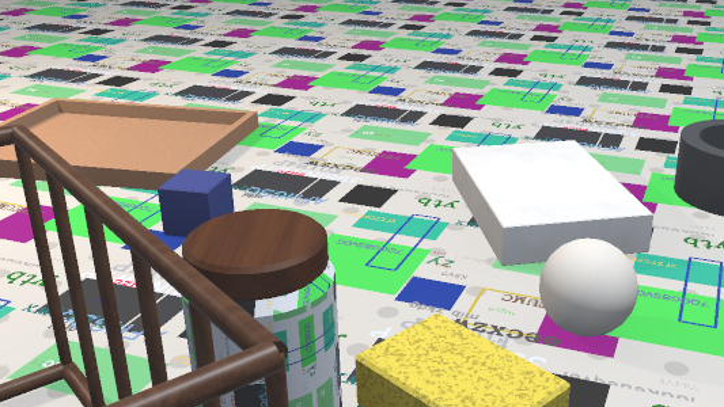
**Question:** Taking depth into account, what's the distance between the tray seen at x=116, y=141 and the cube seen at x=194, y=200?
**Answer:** Just about 9.4 inches.

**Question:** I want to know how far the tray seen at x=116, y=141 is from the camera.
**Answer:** It's roughly 31.6 inches from the lens.

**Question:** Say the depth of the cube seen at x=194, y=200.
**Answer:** Estimated at 23.6 inches.

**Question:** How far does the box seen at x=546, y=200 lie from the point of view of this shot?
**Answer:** It's roughly 22.8 inches from the lens.

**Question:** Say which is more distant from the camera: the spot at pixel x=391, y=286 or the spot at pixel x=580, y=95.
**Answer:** The spot at pixel x=580, y=95, by depth.

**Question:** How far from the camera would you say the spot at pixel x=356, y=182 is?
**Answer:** Close to 27.6 inches.

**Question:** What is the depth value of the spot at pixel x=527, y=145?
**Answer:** 26.9 inches, roughly.

